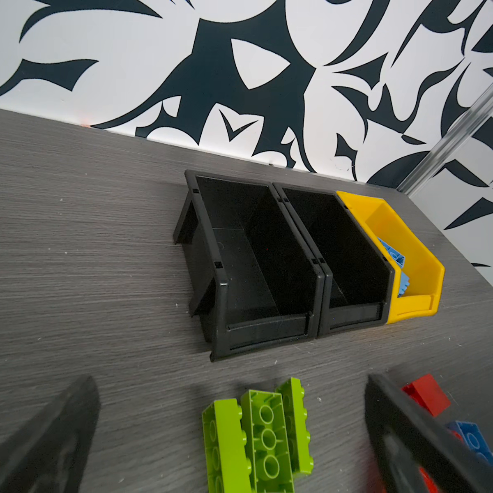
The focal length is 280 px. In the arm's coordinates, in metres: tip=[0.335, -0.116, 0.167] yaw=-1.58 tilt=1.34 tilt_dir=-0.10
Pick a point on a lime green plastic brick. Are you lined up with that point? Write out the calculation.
Lime green plastic brick: at (266, 445)
Where the gripper would land if it went straight down: (144, 482)
Gap right in the image: about 0.088 m
Gap up in the image: about 0.024 m
Image right, in the arm's axes = (cos(yaw), sin(yaw)) = (cos(-1.58), sin(-1.58)) = (-0.009, -1.000)
Image up, in the arm's axes = (-sin(yaw), cos(yaw)) = (1.000, -0.009)
Move = gap right * image right + gap up * image up = 0.088 * (-0.009, -1.000) + 0.024 * (1.000, -0.009) = (0.023, -0.088) m
New position = tip + move = (0.335, -0.116) + (0.023, -0.088) = (0.358, -0.204) m
Length of the move = sqrt(0.023^2 + (-0.088)^2) = 0.091 m
Lined up (within 0.02 m)? 0.091 >= 0.02, so no
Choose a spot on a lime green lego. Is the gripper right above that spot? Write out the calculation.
Lime green lego: at (290, 389)
Where the gripper would land if it went straight down: (144, 482)
Gap right in the image: about 0.107 m
Gap up in the image: about 0.061 m
Image right, in the arm's axes = (cos(yaw), sin(yaw)) = (cos(-1.58), sin(-1.58)) = (-0.009, -1.000)
Image up, in the arm's axes = (-sin(yaw), cos(yaw)) = (1.000, -0.009)
Move = gap right * image right + gap up * image up = 0.107 * (-0.009, -1.000) + 0.061 * (1.000, -0.009) = (0.060, -0.108) m
New position = tip + move = (0.335, -0.116) + (0.060, -0.108) = (0.395, -0.224) m
Length of the move = sqrt(0.060^2 + (-0.108)^2) = 0.124 m
Lined up (within 0.02 m)? 0.124 >= 0.02, so no
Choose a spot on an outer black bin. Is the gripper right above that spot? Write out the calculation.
Outer black bin: at (257, 279)
Where the gripper would land if it went straight down: (144, 482)
Gap right in the image: about 0.099 m
Gap up in the image: about 0.193 m
Image right, in the arm's axes = (cos(yaw), sin(yaw)) = (cos(-1.58), sin(-1.58)) = (-0.009, -1.000)
Image up, in the arm's axes = (-sin(yaw), cos(yaw)) = (1.000, -0.009)
Move = gap right * image right + gap up * image up = 0.099 * (-0.009, -1.000) + 0.193 * (1.000, -0.009) = (0.192, -0.101) m
New position = tip + move = (0.335, -0.116) + (0.192, -0.101) = (0.527, -0.217) m
Length of the move = sqrt(0.192^2 + (-0.101)^2) = 0.217 m
Lined up (within 0.02 m)? 0.217 >= 0.02, so no
